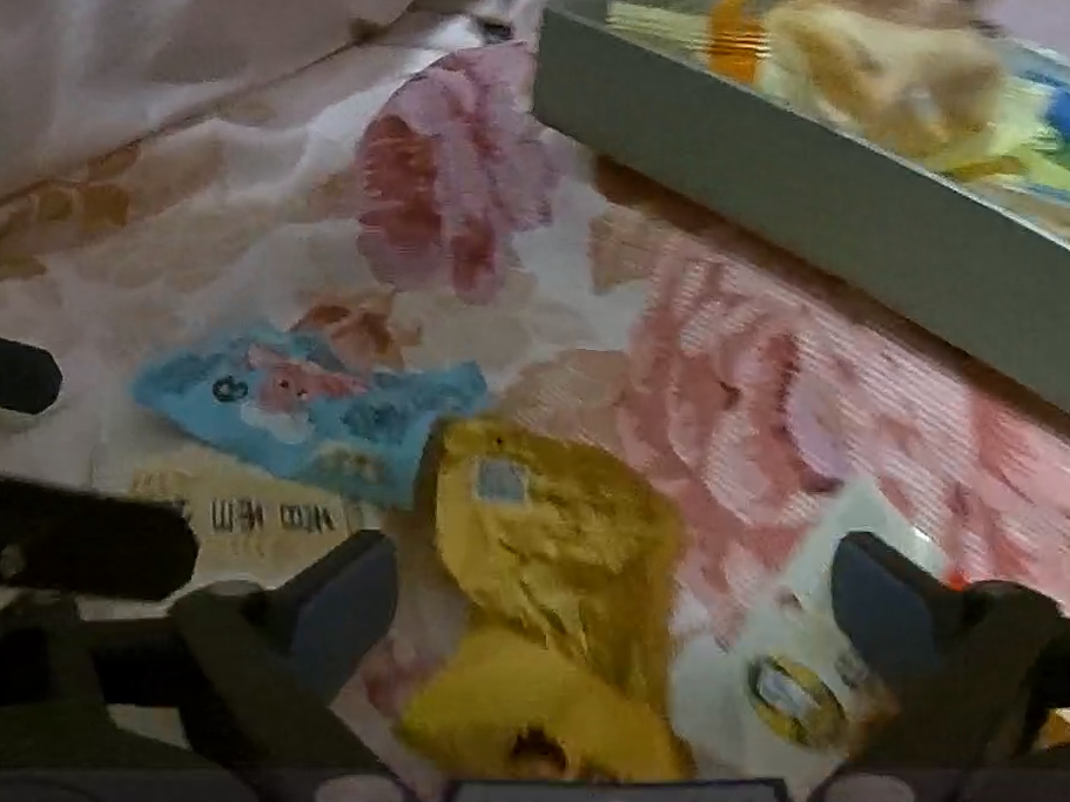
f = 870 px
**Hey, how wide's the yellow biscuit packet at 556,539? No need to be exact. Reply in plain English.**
I'd put it at 6 centimeters.

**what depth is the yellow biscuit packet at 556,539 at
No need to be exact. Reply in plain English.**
The depth is 19 centimeters.

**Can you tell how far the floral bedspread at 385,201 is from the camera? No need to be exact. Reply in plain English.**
Its depth is about 28 centimeters.

